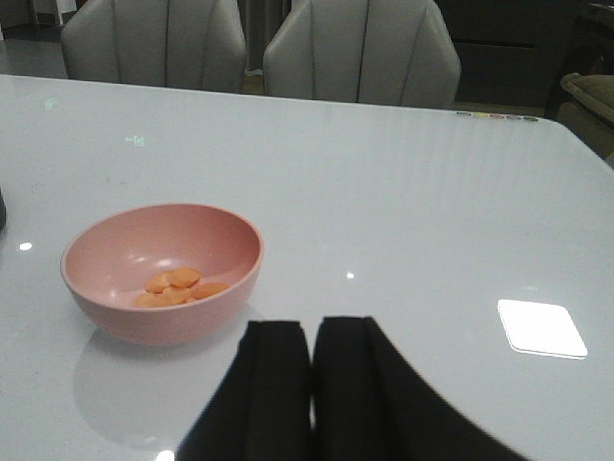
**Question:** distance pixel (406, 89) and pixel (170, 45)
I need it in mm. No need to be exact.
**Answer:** 650

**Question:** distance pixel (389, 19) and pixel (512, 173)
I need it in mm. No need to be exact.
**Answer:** 757

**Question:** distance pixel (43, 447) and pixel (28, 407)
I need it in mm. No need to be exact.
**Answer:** 33

